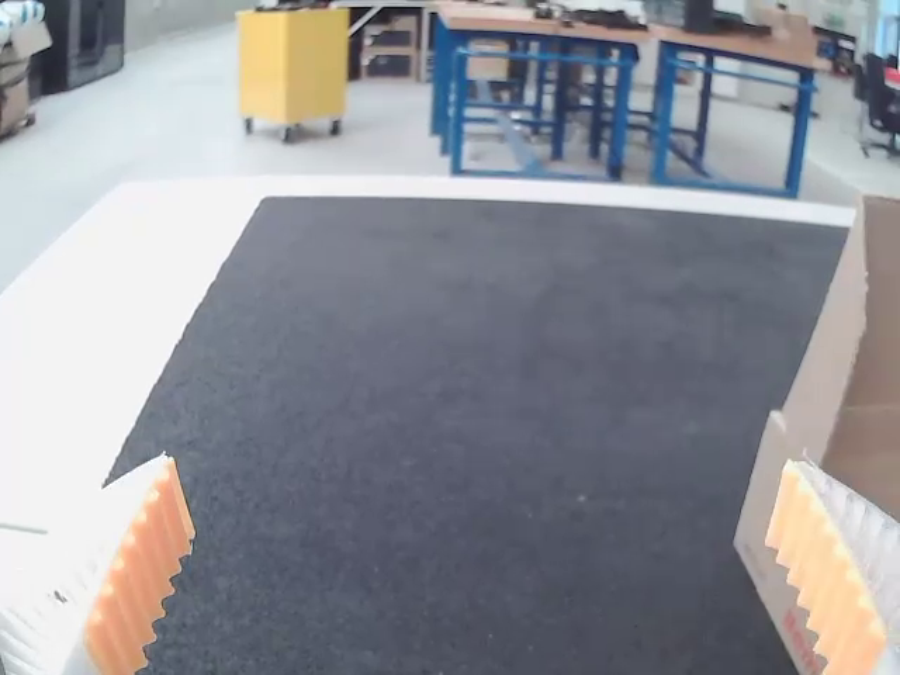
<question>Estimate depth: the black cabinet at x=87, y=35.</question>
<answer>589 cm.</answer>
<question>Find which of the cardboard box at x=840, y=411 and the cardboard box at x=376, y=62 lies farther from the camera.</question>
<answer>The cardboard box at x=376, y=62.</answer>
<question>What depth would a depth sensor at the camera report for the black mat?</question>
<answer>49 cm.</answer>
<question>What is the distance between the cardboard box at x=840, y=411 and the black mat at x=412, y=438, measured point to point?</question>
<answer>30 cm.</answer>
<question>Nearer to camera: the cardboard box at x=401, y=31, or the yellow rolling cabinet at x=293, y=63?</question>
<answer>The yellow rolling cabinet.</answer>
